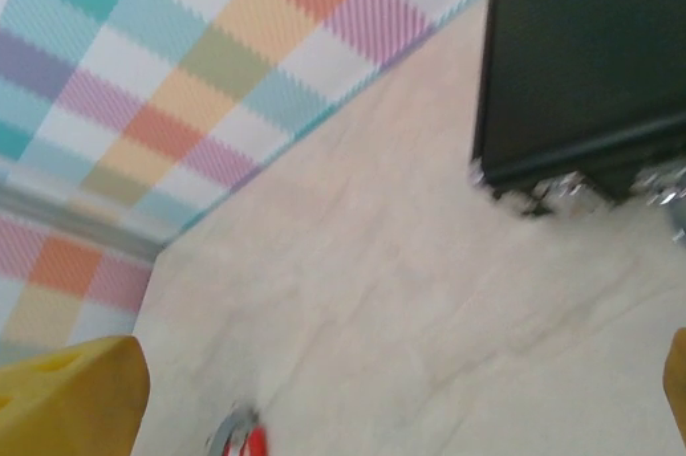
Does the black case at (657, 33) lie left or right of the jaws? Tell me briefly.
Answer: Right, that's it.
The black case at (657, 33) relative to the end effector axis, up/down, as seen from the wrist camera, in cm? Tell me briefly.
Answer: A correction of 1.9 centimetres up.
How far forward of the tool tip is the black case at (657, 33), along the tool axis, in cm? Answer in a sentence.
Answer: I'd say 18.3 centimetres.
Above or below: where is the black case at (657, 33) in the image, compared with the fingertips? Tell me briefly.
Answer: In the image, the black case at (657, 33) is above the fingertips.
